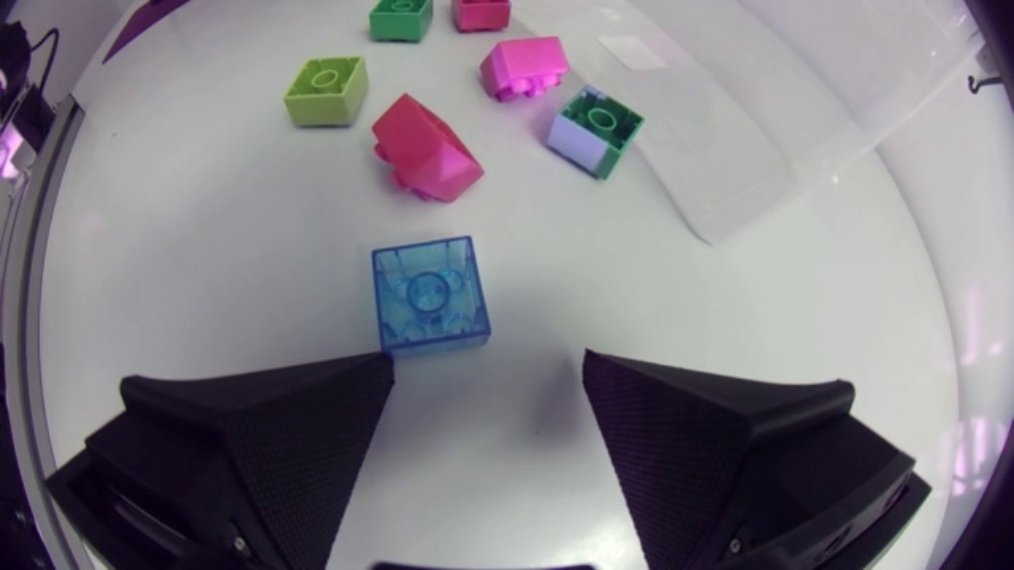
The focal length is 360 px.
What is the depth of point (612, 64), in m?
0.195
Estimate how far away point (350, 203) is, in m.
0.138
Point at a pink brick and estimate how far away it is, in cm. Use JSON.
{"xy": [526, 65], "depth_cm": 14.1}
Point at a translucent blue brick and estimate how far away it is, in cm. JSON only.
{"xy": [428, 285], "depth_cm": 11.4}
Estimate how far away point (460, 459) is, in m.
0.106
